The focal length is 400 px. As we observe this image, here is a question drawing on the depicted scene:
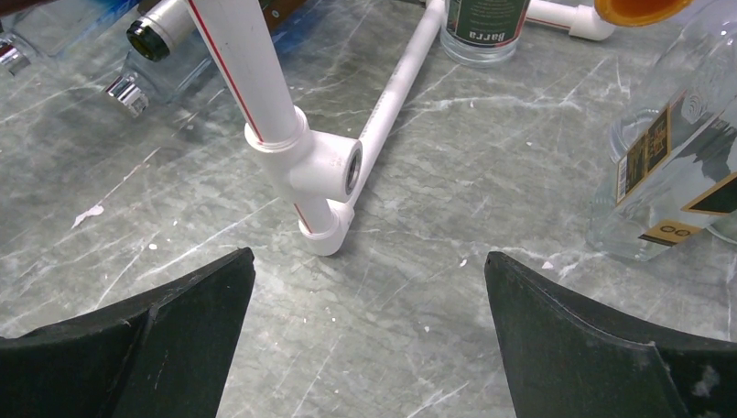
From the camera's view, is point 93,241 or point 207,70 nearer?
point 93,241

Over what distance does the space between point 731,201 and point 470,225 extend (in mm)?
188

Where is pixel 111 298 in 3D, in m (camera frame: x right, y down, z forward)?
(-0.230, 0.080, 0.361)

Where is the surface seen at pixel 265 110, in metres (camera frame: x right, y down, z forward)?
(-0.048, -0.046, 0.187)

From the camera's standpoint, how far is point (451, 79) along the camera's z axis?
0.46 metres

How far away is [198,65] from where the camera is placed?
1.353 feet

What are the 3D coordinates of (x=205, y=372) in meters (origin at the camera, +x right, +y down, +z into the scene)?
(-0.046, 0.046, 0.112)

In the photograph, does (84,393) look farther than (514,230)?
No

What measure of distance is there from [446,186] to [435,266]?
0.08 metres

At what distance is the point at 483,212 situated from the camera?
0.38 metres

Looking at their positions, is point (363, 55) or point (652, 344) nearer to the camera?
point (652, 344)

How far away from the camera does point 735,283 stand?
1.082ft

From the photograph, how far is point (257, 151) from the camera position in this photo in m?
0.21

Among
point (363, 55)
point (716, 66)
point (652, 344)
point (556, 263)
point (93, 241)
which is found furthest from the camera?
point (363, 55)

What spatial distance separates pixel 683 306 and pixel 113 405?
40.4cm

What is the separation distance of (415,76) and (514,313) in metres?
0.37

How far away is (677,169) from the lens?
0.795 feet

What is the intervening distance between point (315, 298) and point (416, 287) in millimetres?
89

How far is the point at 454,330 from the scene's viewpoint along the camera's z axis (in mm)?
328

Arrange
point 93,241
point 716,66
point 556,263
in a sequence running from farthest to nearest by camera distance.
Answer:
point 93,241, point 556,263, point 716,66

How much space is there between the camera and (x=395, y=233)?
37.2 cm

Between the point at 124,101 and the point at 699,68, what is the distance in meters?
0.44

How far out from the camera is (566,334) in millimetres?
80
